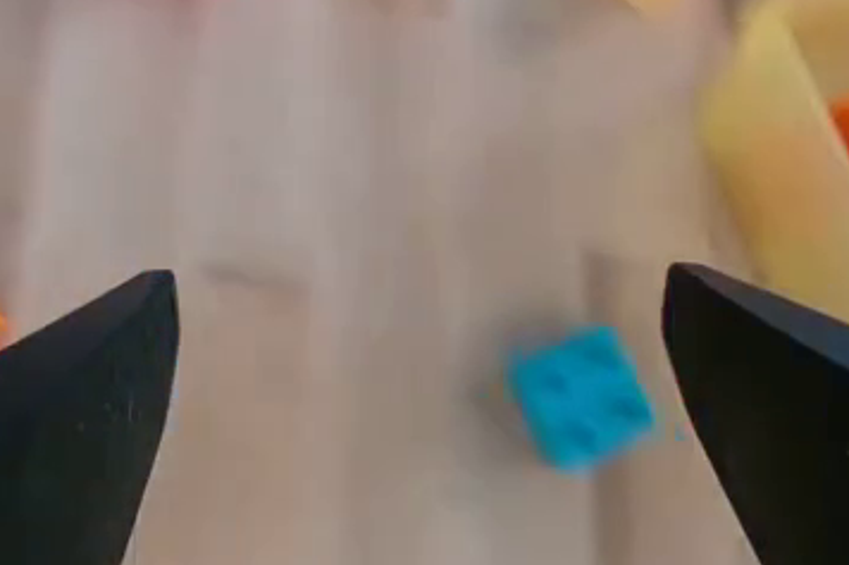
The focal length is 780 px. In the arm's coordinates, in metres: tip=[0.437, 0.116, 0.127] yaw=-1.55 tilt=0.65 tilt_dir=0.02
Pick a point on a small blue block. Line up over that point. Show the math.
Small blue block: pixel (580, 396)
Spot straight below the gripper: (402, 366)
Gap right in the picture: about 0.050 m
Gap up in the picture: about -0.010 m
Picture right, in the arm's axes = (cos(yaw), sin(yaw)) = (cos(-1.55), sin(-1.55)) = (0.021, -1.000)
Picture up, in the arm's axes = (-sin(yaw), cos(yaw)) = (1.000, 0.021)
Move = gap right * picture right + gap up * picture up = 0.050 * (0.021, -1.000) + (-0.010) * (1.000, 0.021) = (-0.009, -0.050) m
Goal = tip + move = (0.437, 0.116) + (-0.009, -0.050) = (0.428, 0.066) m
Distance to move = sqrt((-0.009)^2 + (-0.050)^2) = 0.051 m
Lined up before the move (within 0.02 m)? 0.051 >= 0.02, so no
